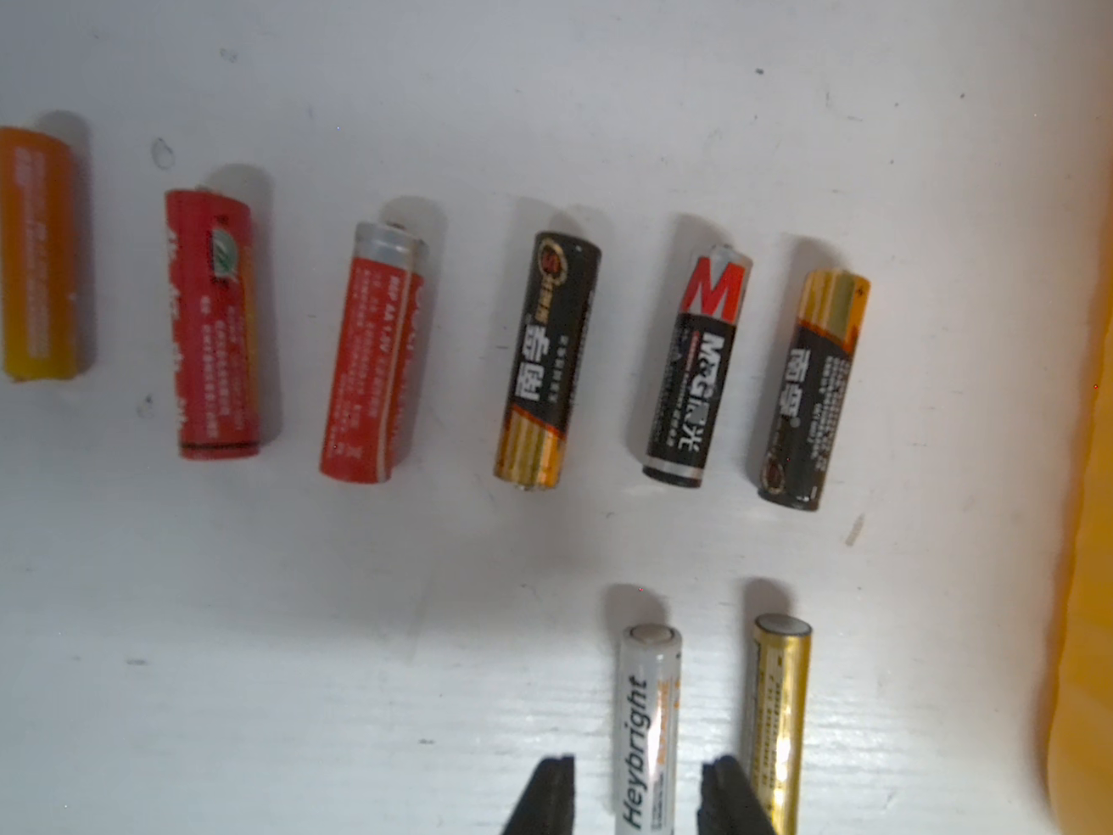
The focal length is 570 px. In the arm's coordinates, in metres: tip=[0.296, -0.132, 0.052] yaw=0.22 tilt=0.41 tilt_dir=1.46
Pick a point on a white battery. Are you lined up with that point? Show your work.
White battery: at (652, 645)
Where the gripper would land: (623, 692)
Offset right in the image ≈ 0.006 m
Offset up in the image ≈ 0.010 m
Image right, in the arm's axes = (cos(yaw), sin(yaw)) = (cos(0.22), sin(0.22)) = (0.976, 0.218)
Image up, in the arm's axes = (-sin(yaw), cos(yaw)) = (-0.218, 0.976)
Move = offset right * image right + offset up * image up = 0.006 * (0.976, 0.218) + 0.010 * (-0.218, 0.976) = (0.004, 0.011) m
New position = tip + move = (0.296, -0.132) + (0.004, 0.011) = (0.300, -0.121) m
Length of the move = sqrt(0.004^2 + 0.011^2) = 0.012 m
Lined up (within 0.02 m)? 0.012 < 0.02, so yes
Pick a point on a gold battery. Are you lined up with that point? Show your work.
Gold battery: at (782, 638)
Where the gripper would land: (623, 692)
Offset right in the image ≈ 0.035 m
Offset up in the image ≈ 0.010 m
Image right, in the arm's axes = (cos(yaw), sin(yaw)) = (cos(0.22), sin(0.22)) = (0.976, 0.218)
Image up, in the arm's axes = (-sin(yaw), cos(yaw)) = (-0.218, 0.976)
Move = offset right * image right + offset up * image up = 0.035 * (0.976, 0.218) + 0.010 * (-0.218, 0.976) = (0.032, 0.017) m
New position = tip + move = (0.296, -0.132) + (0.032, 0.017) = (0.328, -0.115) m
Length of the move = sqrt(0.032^2 + 0.017^2) = 0.036 m
Lined up (within 0.02 m)? 0.036 >= 0.02, so no
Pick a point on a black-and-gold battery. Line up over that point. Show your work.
Black-and-gold battery: at (562, 281)
Where the gripper would land: (623, 692)
Offset right in the image ≈ -0.012 m
Offset up in the image ≈ 0.082 m
Image right, in the arm's axes = (cos(yaw), sin(yaw)) = (cos(0.22), sin(0.22)) = (0.976, 0.218)
Image up, in the arm's axes = (-sin(yaw), cos(yaw)) = (-0.218, 0.976)
Move = offset right * image right + offset up * image up = -0.012 * (0.976, 0.218) + 0.082 * (-0.218, 0.976) = (-0.030, 0.077) m
New position = tip + move = (0.296, -0.132) + (-0.030, 0.077) = (0.266, -0.055) m
Length of the move = sqrt((-0.030)^2 + 0.077^2) = 0.083 m
Lined up to begin with (within 0.02 m)? 0.083 >= 0.02, so no
